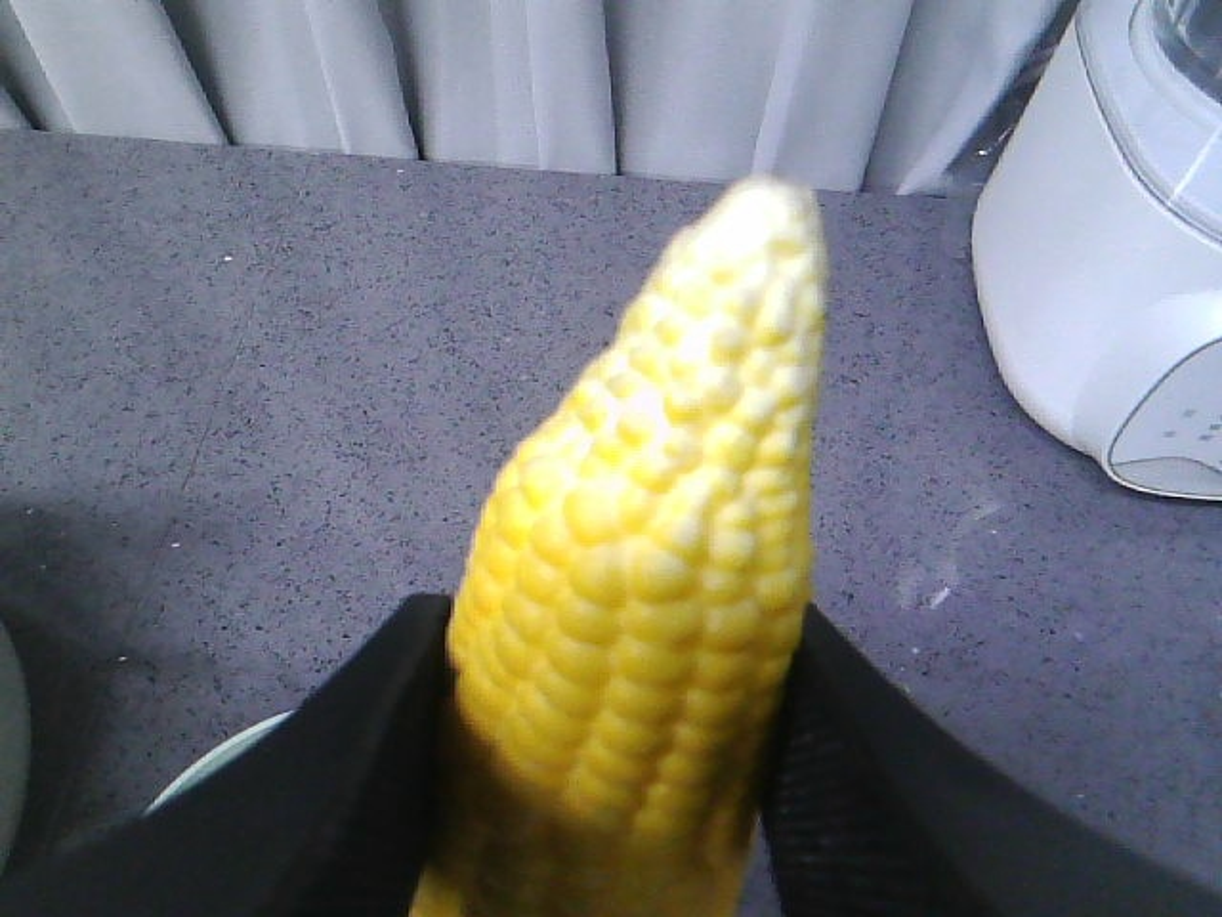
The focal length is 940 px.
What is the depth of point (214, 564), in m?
0.45
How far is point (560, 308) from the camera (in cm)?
53.9
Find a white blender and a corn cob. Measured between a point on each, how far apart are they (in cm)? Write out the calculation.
White blender: pixel (1096, 234), depth ≈ 39.1 cm
Corn cob: pixel (634, 593), depth ≈ 9.1 cm
Difference across the image ≈ 22.0 cm
Depth difference = 39.1 - 9.1 = 30.0 cm
Distance = sqrt(difference across the image^2 + depth difference^2) = sqrt(22.0^2 + 30.0^2) = 37.2 cm
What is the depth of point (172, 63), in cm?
56.4
